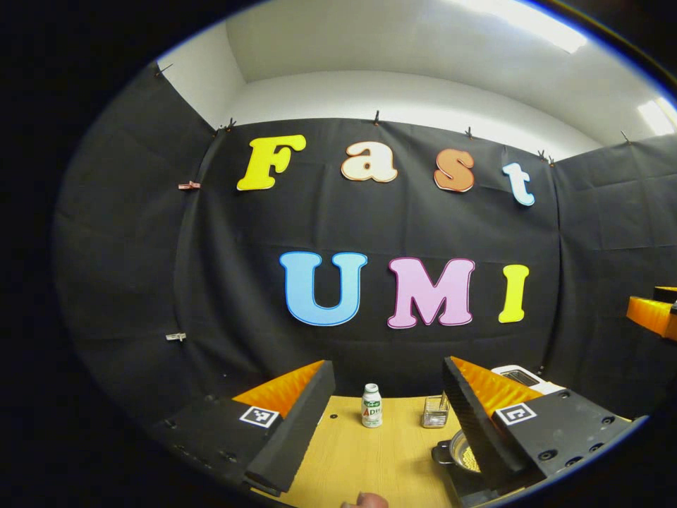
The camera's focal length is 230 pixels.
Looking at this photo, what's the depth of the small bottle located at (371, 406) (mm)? approximately 496 mm
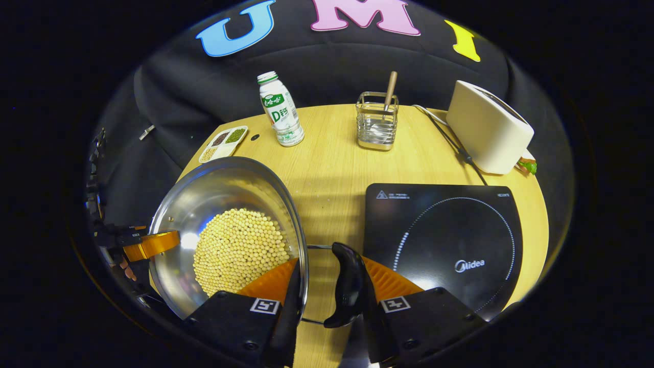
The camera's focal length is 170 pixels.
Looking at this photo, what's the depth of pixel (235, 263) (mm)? approximately 170 mm
